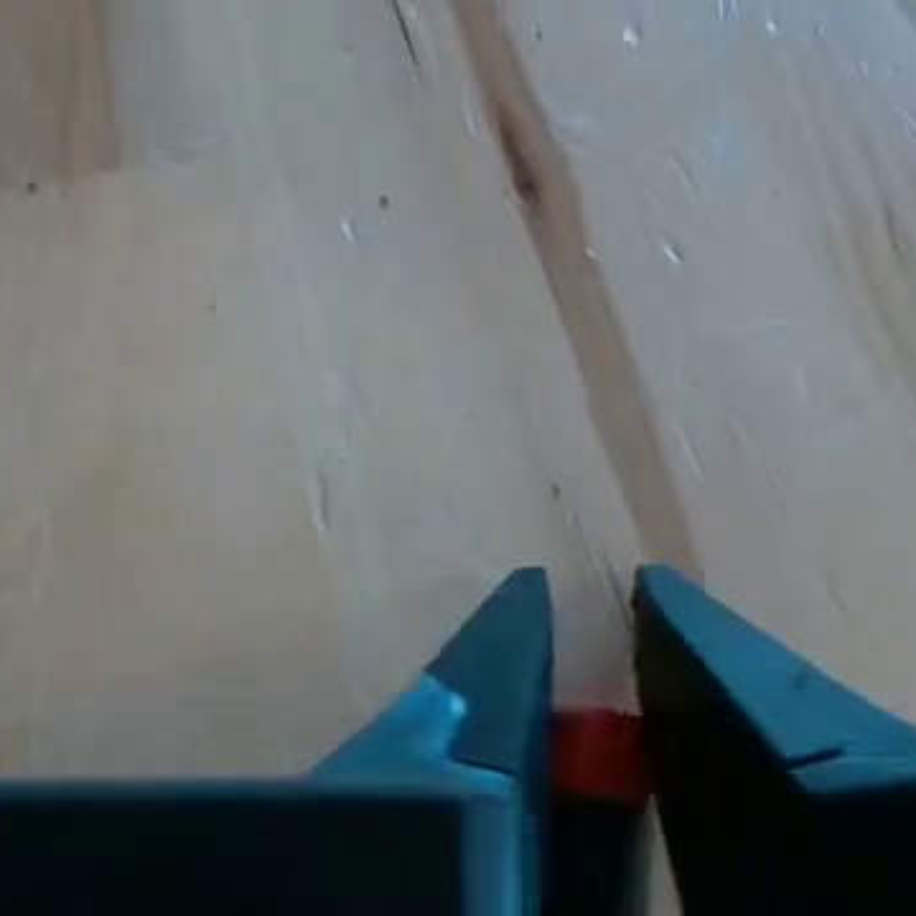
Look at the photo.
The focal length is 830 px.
Input: Camera distance of the screwdriver at <596, 754>? I need it in centimetres. Roughly is fine. Don't use digits.
Output: Ten centimetres.
